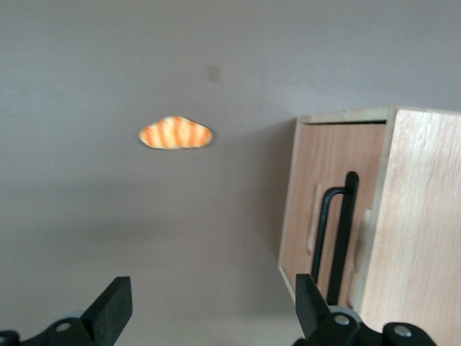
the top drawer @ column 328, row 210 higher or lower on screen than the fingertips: higher
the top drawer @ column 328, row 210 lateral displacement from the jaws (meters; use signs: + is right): 0.13
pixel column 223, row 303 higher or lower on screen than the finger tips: lower
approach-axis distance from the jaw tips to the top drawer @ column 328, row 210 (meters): 0.18
